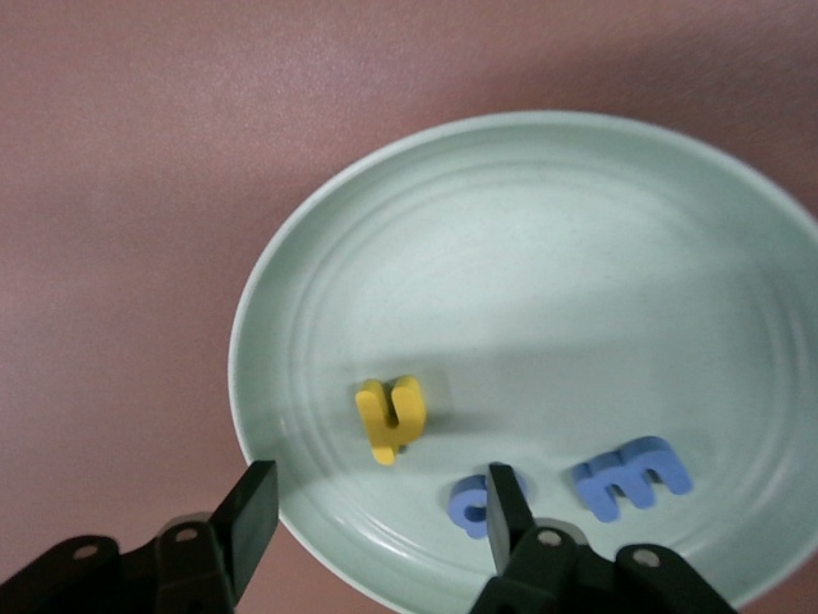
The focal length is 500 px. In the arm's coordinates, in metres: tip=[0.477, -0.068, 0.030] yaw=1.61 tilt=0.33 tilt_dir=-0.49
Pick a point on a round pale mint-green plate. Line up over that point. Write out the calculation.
Round pale mint-green plate: pixel (589, 284)
Where the gripper would land: (397, 449)
Gap right in the image ≈ 0.064 m
Gap up in the image ≈ 0.067 m
Image right, in the arm's axes = (cos(yaw), sin(yaw)) = (cos(1.61), sin(1.61)) = (-0.039, 0.999)
Image up, in the arm's axes = (-sin(yaw), cos(yaw)) = (-0.999, -0.039)
Move = gap right · image right + gap up · image up = 0.064 · (-0.039, 0.999) + 0.067 · (-0.999, -0.039) = (-0.069, 0.061) m
New position = tip + move = (0.477, -0.068) + (-0.069, 0.061) = (0.408, -0.007) m
Length of the move = √((-0.069)² + 0.061²) = 0.092 m
Lined up before moving (within 0.02 m)? 0.092 ≥ 0.02, so no
